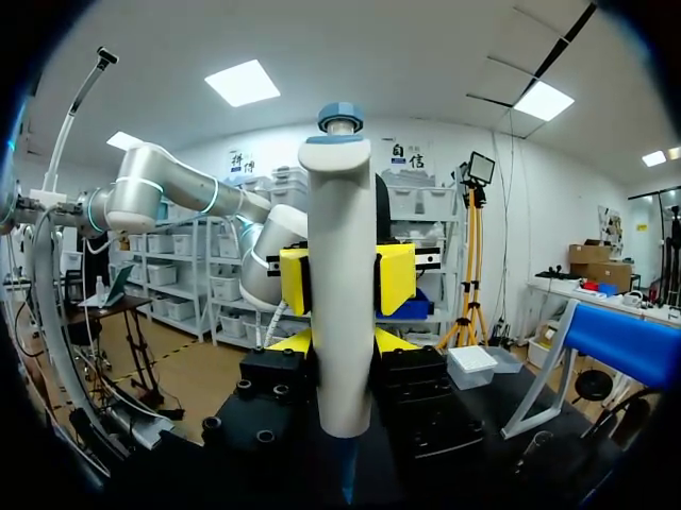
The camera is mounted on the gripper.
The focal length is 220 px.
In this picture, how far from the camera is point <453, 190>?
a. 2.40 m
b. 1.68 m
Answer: b
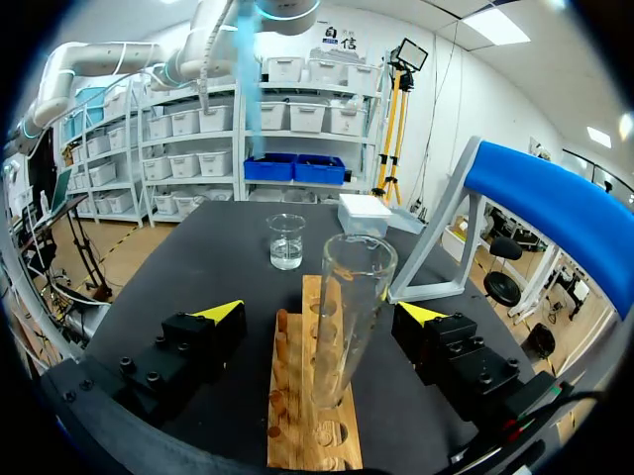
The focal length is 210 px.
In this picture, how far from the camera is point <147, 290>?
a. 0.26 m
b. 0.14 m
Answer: a
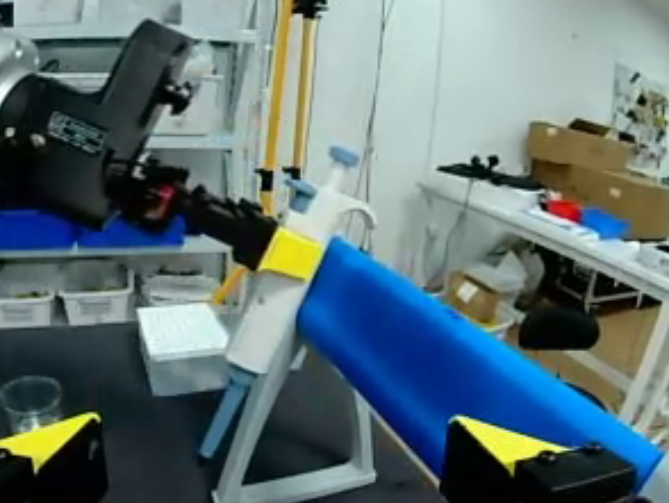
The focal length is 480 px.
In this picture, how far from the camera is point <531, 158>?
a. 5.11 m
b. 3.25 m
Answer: b
